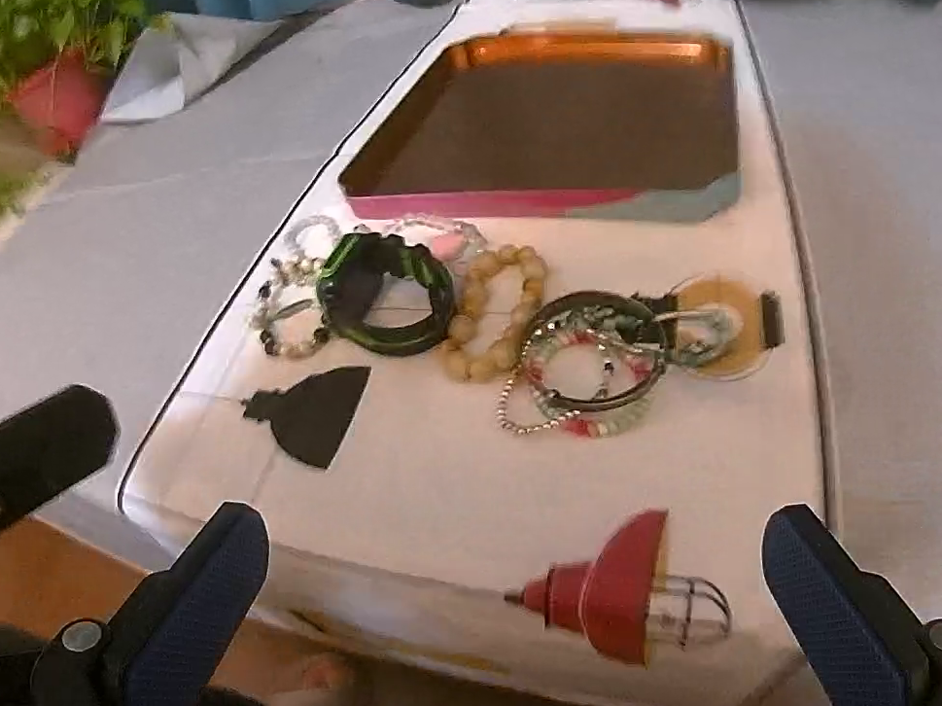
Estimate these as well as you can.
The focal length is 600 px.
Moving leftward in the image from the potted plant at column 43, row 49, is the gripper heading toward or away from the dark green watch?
away from
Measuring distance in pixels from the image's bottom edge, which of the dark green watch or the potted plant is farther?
the potted plant
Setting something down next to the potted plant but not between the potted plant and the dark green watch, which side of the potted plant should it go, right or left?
left
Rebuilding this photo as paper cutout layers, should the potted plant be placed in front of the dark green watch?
no
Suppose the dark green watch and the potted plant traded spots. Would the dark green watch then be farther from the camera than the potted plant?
yes
